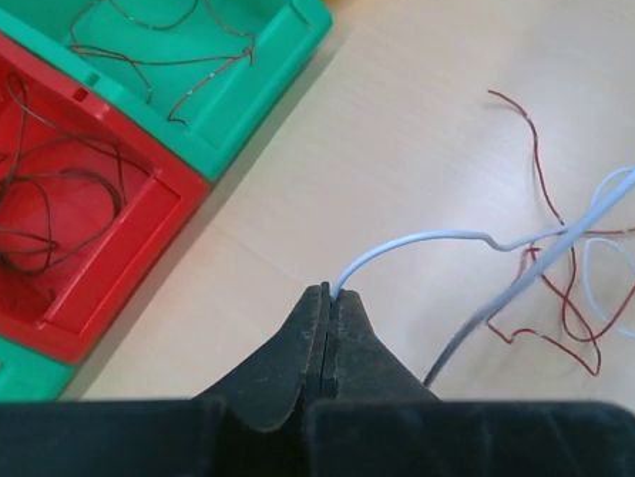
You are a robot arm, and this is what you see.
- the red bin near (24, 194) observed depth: 36.1 cm
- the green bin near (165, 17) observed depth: 37.7 cm
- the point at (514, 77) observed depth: 32.1 cm
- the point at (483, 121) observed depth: 31.8 cm
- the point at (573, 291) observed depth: 28.3 cm
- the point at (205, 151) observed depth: 30.4 cm
